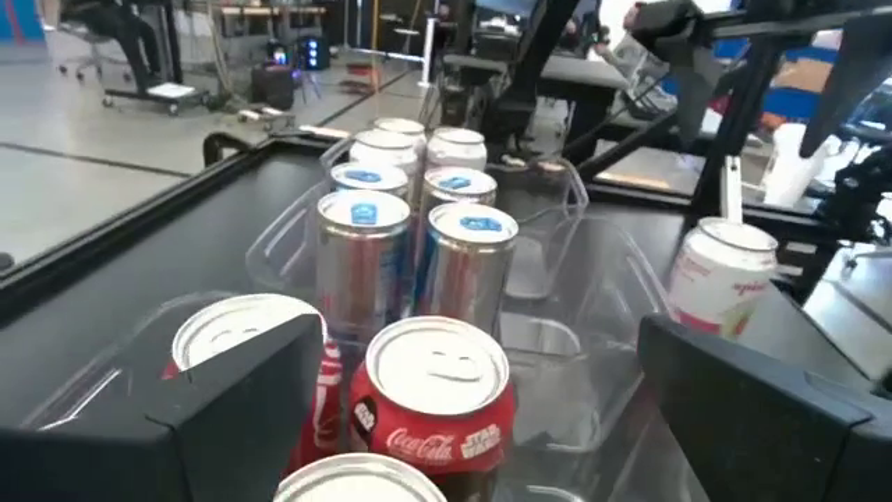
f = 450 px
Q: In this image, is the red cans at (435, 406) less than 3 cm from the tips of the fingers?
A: no
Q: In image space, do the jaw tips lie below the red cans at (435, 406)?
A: no
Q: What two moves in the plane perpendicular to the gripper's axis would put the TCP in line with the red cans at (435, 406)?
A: 1.5 cm to the left, 4.4 cm down
